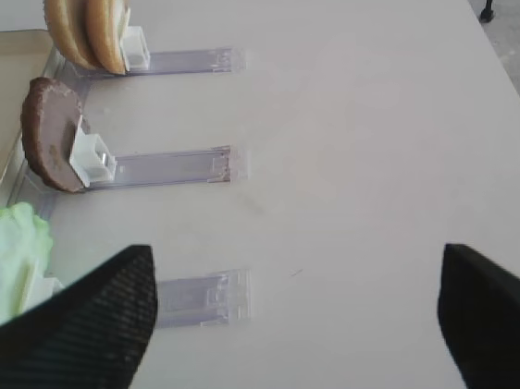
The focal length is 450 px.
Input: how far forward must the claw go to be level with the upright meat patty at (51, 132)
Options: 197 mm | 406 mm
Output: 197 mm
Input: How far must the arm move sideways so the gripper is aligned with the upright meat patty at (51, 132)?
Options: left 167 mm | right 167 mm
Output: left 167 mm
